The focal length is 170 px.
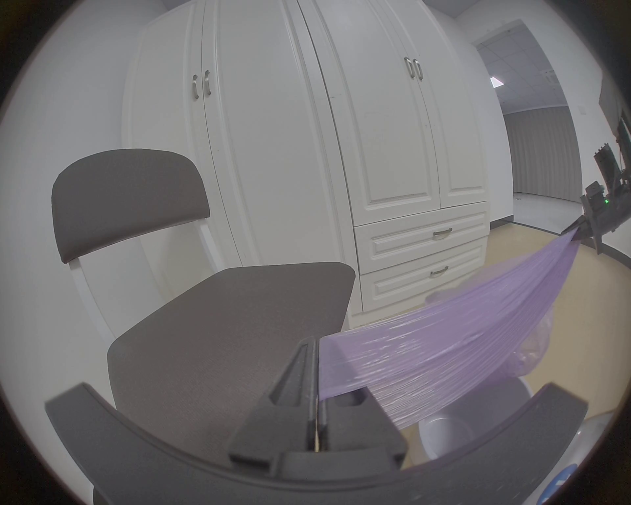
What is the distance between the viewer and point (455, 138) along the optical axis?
20.09 inches

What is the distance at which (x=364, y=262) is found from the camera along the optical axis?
0.61 metres

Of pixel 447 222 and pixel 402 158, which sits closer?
pixel 402 158

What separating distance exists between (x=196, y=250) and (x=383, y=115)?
801 mm

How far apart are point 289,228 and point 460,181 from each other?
757 mm

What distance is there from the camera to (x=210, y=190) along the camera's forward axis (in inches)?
18.51

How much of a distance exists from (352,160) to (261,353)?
1.834ft

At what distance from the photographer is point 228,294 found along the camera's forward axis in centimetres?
27.5

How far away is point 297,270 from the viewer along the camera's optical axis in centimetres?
33.0

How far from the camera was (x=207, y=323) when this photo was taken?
0.20m

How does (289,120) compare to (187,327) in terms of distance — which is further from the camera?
(289,120)

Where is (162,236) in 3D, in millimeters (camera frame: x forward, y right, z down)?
(482, -551, -61)

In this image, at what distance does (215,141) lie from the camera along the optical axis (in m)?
0.43

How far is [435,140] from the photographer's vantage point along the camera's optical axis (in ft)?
1.67

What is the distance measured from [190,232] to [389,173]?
0.71 m

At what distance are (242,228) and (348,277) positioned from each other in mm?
397

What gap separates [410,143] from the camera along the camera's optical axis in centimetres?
50.4

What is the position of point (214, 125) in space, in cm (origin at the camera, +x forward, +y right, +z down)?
(40.8, -32.1, -40.5)

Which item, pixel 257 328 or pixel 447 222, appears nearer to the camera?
pixel 257 328

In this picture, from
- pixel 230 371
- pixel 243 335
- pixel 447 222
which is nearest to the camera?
pixel 230 371

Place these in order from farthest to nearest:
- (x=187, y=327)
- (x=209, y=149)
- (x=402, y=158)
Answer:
(x=402, y=158)
(x=209, y=149)
(x=187, y=327)

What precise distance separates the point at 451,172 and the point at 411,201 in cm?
25.8

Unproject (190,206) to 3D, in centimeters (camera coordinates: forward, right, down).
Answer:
(36.8, -32.1, -12.0)
